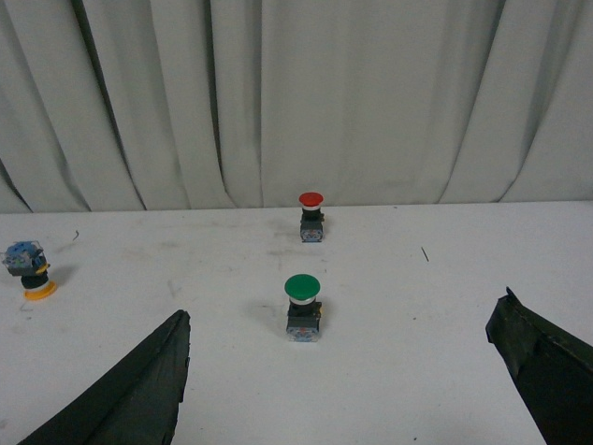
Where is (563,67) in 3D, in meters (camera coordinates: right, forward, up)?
(0.398, 0.553, 0.231)

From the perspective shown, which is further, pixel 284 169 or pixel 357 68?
pixel 284 169

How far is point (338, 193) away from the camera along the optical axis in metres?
0.686

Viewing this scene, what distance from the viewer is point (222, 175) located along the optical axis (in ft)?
2.179

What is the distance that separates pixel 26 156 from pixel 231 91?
394mm

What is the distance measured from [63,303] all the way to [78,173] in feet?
0.870

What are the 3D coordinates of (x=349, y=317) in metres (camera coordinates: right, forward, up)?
(0.065, 0.456, -0.117)

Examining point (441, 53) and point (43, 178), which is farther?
point (43, 178)

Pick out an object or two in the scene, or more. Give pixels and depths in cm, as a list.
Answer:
- green-capped button (303,320): 40.6 cm

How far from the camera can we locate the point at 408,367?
0.389m

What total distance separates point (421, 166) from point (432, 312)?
0.946ft

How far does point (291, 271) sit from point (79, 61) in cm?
44.4

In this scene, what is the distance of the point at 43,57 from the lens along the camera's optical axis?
0.544 meters

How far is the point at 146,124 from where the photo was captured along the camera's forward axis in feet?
1.987

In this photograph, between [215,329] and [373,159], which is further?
[373,159]

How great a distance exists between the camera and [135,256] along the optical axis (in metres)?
0.585

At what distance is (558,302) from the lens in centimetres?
46.8

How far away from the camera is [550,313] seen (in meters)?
0.451
